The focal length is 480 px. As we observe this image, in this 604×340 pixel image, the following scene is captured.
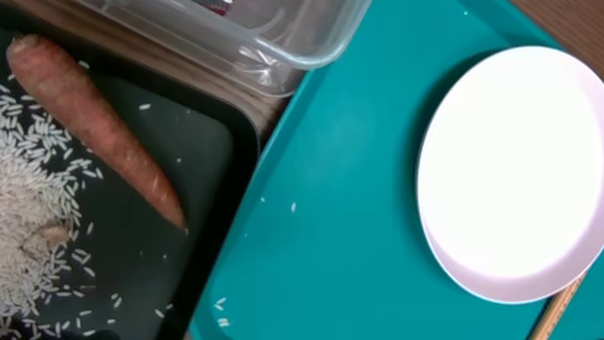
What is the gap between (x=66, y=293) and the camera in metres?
0.284

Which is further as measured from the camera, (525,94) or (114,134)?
(525,94)

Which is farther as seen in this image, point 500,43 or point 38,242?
point 500,43

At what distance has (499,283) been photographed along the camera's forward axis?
1.151ft

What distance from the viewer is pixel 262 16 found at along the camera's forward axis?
29.2cm

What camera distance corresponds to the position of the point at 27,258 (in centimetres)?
27.8

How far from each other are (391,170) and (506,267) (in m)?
0.126

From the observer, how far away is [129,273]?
291 millimetres

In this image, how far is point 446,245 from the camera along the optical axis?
13.26 inches

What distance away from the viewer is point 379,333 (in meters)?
0.334

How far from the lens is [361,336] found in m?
0.331

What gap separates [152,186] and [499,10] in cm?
25.1

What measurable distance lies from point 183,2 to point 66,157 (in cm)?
12.2

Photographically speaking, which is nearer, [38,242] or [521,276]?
[38,242]

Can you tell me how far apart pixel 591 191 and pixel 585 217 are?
0.022 m

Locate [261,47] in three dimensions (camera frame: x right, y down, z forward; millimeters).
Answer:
(-16, -51, 206)

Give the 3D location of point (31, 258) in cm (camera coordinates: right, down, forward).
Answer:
(-14.9, 4.9, 27.8)

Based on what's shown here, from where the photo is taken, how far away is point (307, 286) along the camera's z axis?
31.8 centimetres

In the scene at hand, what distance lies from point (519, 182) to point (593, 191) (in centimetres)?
7.3

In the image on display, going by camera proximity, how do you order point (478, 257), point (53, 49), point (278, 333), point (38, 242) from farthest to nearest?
point (478, 257) > point (278, 333) > point (38, 242) > point (53, 49)

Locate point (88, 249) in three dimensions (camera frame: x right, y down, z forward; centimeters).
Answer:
(-12.1, 4.6, 28.5)

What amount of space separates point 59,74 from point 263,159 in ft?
0.371

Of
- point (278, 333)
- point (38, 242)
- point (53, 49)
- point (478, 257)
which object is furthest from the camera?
point (478, 257)
